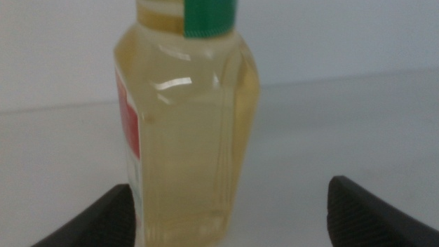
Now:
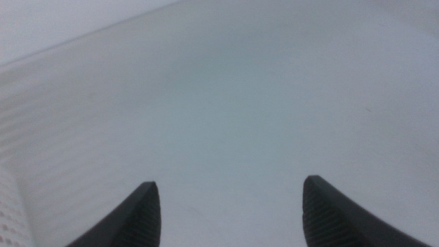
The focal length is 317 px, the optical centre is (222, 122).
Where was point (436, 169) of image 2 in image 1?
out of view
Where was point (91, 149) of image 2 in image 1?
out of view
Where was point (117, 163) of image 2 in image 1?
out of view
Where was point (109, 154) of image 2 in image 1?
out of view
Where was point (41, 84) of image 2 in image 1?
out of view
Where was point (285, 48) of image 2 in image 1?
hidden
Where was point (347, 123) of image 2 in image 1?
out of view
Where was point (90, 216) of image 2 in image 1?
out of view
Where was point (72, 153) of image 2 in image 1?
out of view
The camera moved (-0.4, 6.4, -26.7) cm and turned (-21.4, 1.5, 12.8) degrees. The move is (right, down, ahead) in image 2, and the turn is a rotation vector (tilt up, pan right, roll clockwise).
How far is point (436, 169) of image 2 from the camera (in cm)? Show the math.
Match in image 1: out of view, so can't triangulate
Depth by eye ≈ 43.2 cm
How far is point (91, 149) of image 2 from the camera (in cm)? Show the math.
Match in image 1: out of view, so can't triangulate
Depth by eye ≈ 46.0 cm
